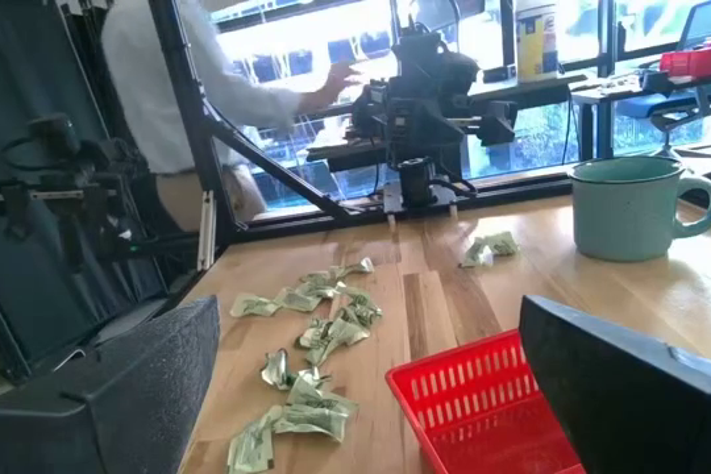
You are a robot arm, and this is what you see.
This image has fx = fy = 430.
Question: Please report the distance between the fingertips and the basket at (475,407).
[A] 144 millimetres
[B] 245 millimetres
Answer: B

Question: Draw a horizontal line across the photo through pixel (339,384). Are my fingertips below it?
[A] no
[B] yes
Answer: A

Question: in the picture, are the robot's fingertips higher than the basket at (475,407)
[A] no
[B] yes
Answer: B

